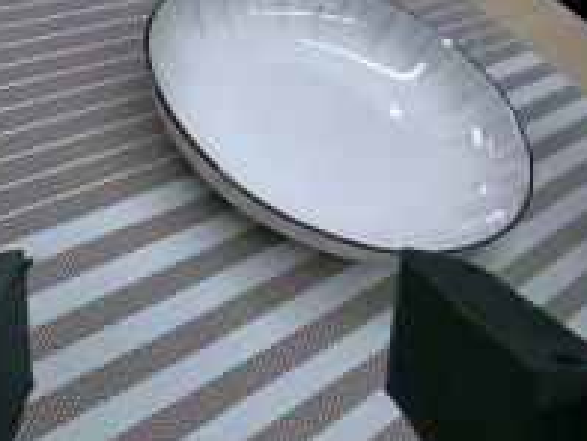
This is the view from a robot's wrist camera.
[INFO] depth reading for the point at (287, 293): 25.7cm.
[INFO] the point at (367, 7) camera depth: 36.5cm.
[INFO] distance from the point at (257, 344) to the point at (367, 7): 21.0cm.
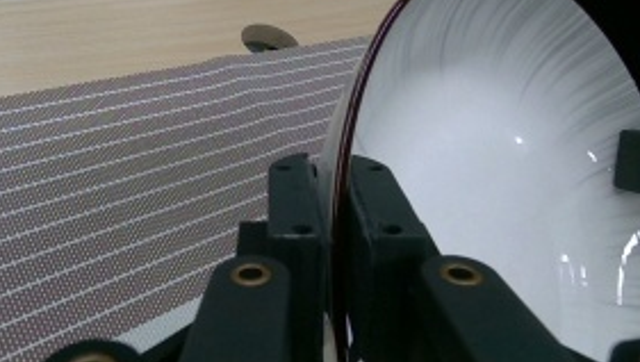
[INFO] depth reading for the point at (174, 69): 32.8cm.
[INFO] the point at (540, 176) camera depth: 19.5cm.
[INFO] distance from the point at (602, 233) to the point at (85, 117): 26.2cm.
